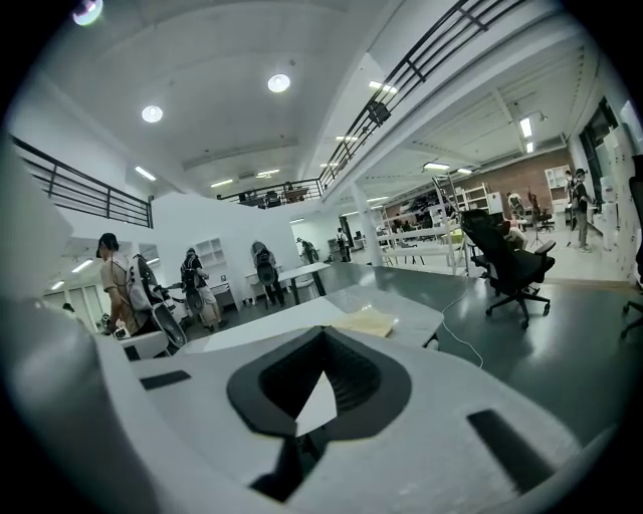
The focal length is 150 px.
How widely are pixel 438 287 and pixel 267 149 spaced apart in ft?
25.39

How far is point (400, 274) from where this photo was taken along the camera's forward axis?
3005 mm

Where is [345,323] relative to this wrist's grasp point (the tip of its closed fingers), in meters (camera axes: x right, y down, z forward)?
(0.092, 0.224, 0.442)

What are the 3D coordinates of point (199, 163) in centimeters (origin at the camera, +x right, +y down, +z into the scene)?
(-550.4, -395.7, 508.4)

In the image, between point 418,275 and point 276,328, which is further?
point 418,275

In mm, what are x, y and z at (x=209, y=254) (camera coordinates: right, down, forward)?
(-2940, 72, 3408)

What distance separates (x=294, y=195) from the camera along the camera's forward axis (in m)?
5.78

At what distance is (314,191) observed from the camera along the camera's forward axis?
20.164 ft

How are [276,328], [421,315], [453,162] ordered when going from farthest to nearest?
[453,162] > [276,328] > [421,315]

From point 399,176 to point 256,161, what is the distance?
640.8 cm

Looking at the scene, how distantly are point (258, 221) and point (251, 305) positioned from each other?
7.376ft

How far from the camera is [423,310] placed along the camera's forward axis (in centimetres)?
48.9

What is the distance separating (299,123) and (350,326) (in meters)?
6.92

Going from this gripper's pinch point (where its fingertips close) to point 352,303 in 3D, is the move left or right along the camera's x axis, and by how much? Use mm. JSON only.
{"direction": "right", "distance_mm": 156}

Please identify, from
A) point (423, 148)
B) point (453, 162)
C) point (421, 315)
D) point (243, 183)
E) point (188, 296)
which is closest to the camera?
point (421, 315)

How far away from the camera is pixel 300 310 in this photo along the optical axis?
823 mm

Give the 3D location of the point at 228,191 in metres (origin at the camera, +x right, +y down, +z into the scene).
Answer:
(-5.629, -3.616, 7.873)

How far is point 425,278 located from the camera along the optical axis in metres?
2.38

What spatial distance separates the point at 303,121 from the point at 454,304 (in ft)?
23.22

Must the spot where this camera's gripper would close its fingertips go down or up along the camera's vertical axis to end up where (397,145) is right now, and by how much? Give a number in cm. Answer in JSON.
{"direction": "up", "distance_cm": 192.2}

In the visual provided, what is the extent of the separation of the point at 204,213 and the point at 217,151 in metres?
3.77

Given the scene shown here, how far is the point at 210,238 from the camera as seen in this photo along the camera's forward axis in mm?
3393

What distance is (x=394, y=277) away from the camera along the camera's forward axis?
294.3cm

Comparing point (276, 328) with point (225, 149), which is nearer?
point (276, 328)

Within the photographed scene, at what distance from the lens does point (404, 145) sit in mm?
2209

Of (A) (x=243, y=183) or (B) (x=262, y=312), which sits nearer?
(B) (x=262, y=312)

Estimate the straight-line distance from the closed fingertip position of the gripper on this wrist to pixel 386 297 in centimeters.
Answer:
68.8
